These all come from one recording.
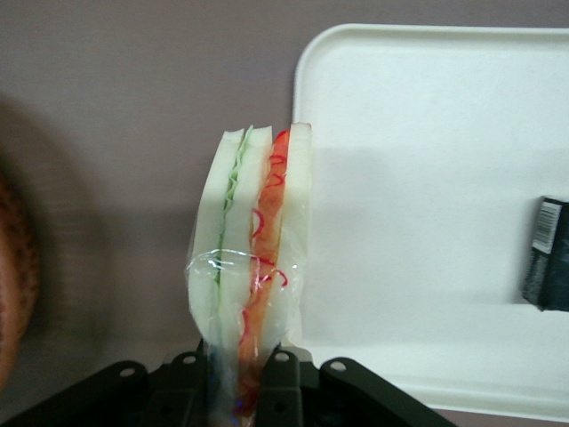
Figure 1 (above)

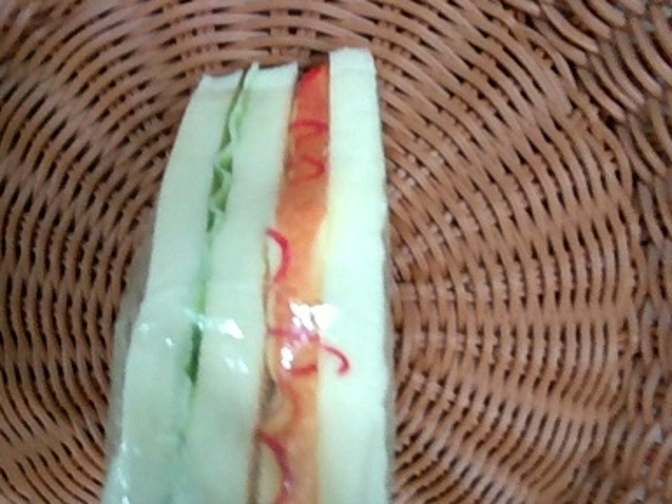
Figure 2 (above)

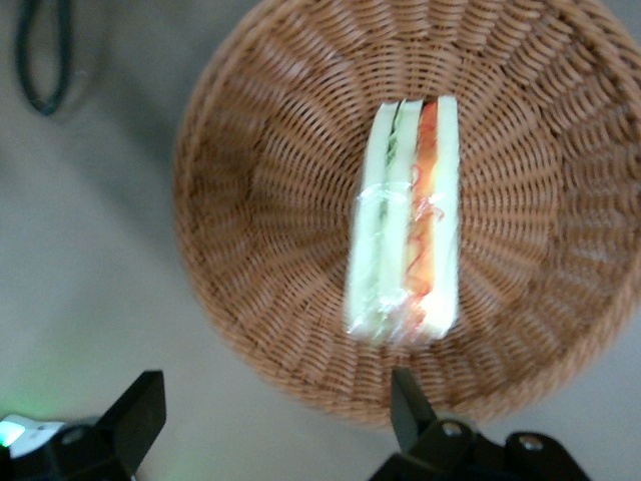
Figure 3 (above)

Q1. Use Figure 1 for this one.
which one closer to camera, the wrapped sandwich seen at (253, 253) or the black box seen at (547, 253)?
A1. The wrapped sandwich, by the look of it.

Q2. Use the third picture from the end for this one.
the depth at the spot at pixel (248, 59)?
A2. Roughly 23.6 cm from the viewpoint.

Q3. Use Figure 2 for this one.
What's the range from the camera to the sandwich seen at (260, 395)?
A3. The sandwich seen at (260, 395) sits about 12.2 cm away.

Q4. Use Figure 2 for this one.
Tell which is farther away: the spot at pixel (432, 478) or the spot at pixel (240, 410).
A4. Farther: the spot at pixel (432, 478)

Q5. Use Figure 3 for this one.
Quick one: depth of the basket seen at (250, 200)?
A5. Roughly 28.9 cm from the viewpoint.

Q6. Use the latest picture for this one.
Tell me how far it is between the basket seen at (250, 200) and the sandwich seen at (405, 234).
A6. It's about 13.8 cm.

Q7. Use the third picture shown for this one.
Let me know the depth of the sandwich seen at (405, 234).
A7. The camera is 19.2 cm from the sandwich seen at (405, 234).

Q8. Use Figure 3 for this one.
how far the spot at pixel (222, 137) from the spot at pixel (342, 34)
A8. Just about 9.9 cm.

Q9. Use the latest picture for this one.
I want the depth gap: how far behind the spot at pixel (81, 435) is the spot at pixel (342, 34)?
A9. Around 13.3 cm deeper.

